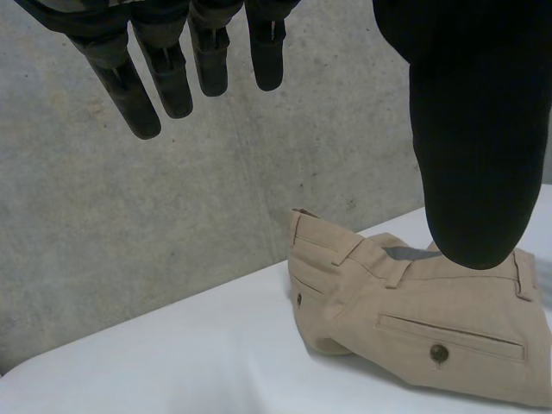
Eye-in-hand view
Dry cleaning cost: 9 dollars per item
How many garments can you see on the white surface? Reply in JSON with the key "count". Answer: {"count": 1}
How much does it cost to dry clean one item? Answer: Dry cleaning one item costs 9 dollars.
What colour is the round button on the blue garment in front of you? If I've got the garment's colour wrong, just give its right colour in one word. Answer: Tan
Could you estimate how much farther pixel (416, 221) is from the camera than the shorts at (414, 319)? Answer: Just about 453 millimeters.
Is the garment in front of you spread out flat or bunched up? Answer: It is bunched up and crumpled.
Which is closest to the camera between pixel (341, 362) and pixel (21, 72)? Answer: The nearer one is pixel (341, 362).
